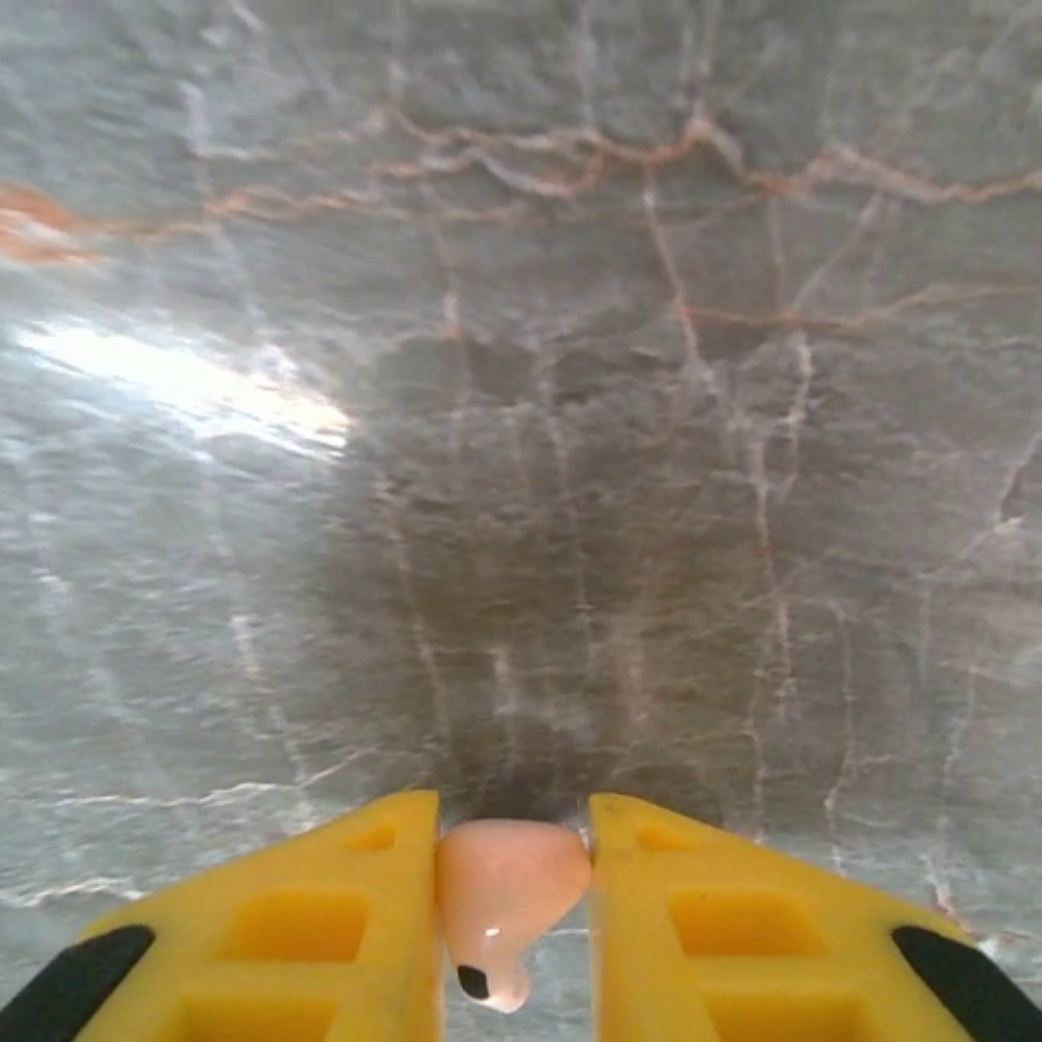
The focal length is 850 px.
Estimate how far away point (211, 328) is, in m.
0.072
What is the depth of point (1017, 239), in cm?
6.3
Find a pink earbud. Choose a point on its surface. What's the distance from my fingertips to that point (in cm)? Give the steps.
Where the fingertips would meet: pixel (522, 833), depth ≈ 9.3 cm
Pink earbud: pixel (513, 878), depth ≈ 8.7 cm
Forward = object depth - fingertip depth = 8.7 - 9.3 = -0.6 cm
Right of the fingertips ≈ -0.1 cm
Down from the fingertips ≈ 0.2 cm
Total distance = √(forward² + right² + down²) = √((-0.6)² + (-0.1)² + 0.2²) = 0.6 cm
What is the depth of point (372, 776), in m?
0.095
